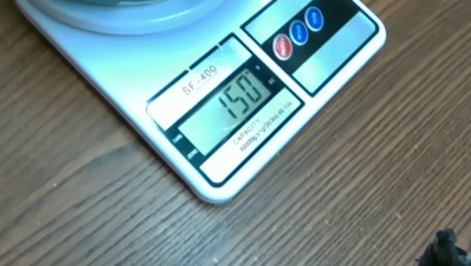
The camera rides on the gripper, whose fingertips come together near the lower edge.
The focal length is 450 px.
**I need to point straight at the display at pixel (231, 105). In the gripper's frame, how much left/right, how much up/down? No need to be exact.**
right: 1cm, then down: 3cm

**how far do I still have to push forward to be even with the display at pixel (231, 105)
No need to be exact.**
14cm

